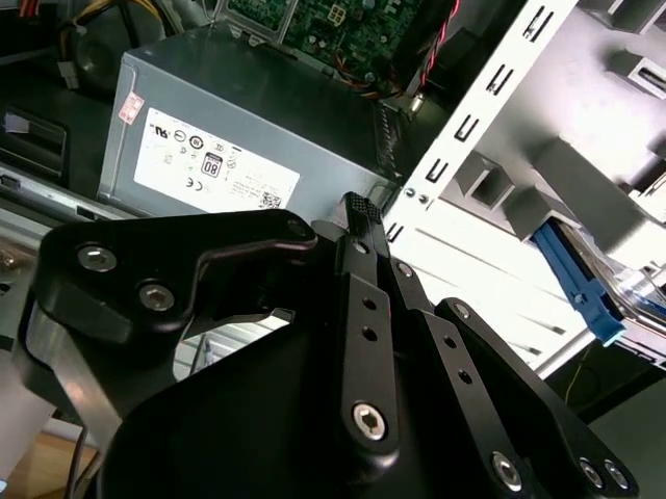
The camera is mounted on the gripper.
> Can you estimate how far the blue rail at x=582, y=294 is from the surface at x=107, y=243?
294 mm
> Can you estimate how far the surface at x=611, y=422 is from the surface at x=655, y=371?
295 mm
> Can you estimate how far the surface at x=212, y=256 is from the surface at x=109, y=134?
150 mm
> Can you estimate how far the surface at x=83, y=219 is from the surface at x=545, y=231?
333 mm
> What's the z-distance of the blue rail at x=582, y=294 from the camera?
278 mm
